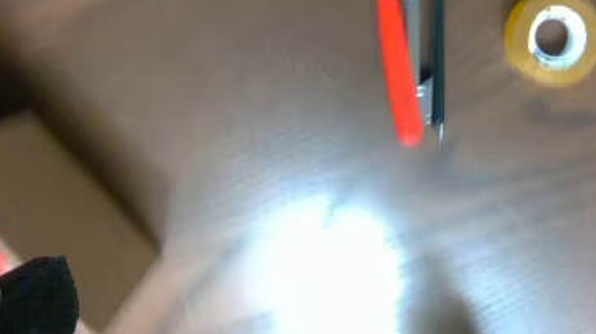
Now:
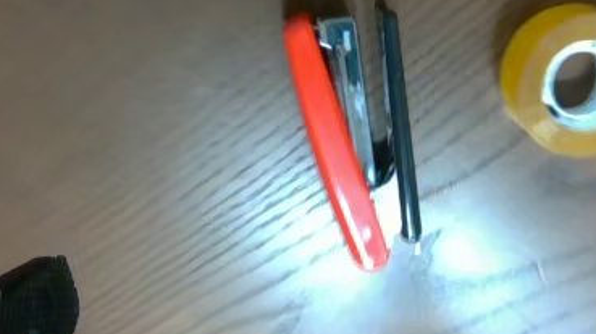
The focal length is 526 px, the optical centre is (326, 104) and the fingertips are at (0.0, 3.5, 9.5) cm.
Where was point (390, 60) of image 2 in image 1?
[436, 11]
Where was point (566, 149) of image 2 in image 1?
[541, 78]
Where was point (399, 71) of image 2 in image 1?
[442, 19]
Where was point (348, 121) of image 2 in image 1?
[407, 42]
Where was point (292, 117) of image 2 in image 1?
[371, 43]
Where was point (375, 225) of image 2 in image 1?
[414, 111]
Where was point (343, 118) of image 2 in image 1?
[404, 39]
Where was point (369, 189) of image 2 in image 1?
[414, 86]
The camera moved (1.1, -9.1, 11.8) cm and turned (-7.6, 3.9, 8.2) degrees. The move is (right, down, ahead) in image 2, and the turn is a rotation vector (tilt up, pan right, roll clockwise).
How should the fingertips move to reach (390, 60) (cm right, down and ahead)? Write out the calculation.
Same point in image 1: (436, 11)
Lens distortion: small
Without the rotation = (436, 11) rotated by (7.6, -3.9, -8.2) degrees = (383, -74)
Shift in y = -74 - 60 = -134 px
Pixels from centre = -74 - 104 = -178 px
Depth = (focal length × move down - pixels from centre × move ahead) / shift = (526 × (-9.1) - (-178) × 11.8) / (-134) = (-4786.6 - (-2100.4)) / (-134) = -2686.2 / (-134) = 20.0 cm
Right of the camera = (x - centre x) × depth / focal length = (390 - 326) × 20.0 / 526 = 2.4 cm
Down from the camera = (y - centre y) × depth / focal length = (60 - 104) × 20.0 / 526 = -1.7 cm
From the fingertips = (right, down, depth) - fingertips = (2.4, -1.7, 20.0) - (0.0, 3.5, 9.5) = (2.4, -5.2, 10.5) cm
Is that point where the fingertips would close? no
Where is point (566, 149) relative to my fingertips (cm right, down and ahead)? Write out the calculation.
Same point in image 1: (541, 78)
Lens distortion: small
Without the rotation = (541, 78) rotated by (7.6, -3.9, -8.2) degrees = (493, -19)
Shift in y = -19 - 149 = -168 px
Pixels from centre = -19 - 104 = -123 px
Depth = (focal length × move down - pixels from centre × move ahead) / shift = (526 × (-9.1) - (-123) × 11.8) / (-168) = (-4786.6 - (-1451.4)) / (-168) = -3335.2 / (-168) = 19.9 cm
Right of the camera = (x - centre x) × depth / focal length = (566 - 326) × 19.9 / 526 = 9.1 cm
Down from the camera = (y - centre y) × depth / focal length = (149 - 104) × 19.9 / 526 = 1.7 cm
From the fingertips = (right, down, depth) - fingertips = (9.1, 1.7, 19.9) - (0.0, 3.5, 9.5) = (9.1, -1.8, 10.4) cm
Is that point where the fingertips would close? no
